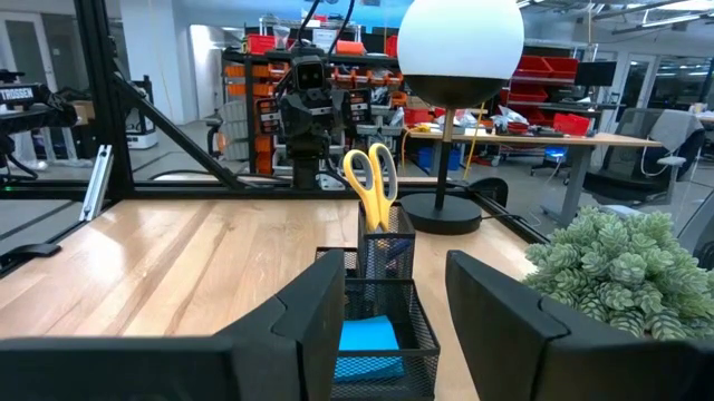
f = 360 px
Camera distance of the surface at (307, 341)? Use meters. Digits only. 0.06
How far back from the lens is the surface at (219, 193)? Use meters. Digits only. 0.72
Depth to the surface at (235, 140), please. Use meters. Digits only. 2.72
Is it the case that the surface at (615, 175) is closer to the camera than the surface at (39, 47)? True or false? true
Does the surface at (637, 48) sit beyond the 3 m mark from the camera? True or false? true
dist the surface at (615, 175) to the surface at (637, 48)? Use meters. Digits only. 3.18
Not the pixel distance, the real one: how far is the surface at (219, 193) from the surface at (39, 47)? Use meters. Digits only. 5.78
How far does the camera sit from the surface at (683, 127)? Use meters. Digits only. 2.56
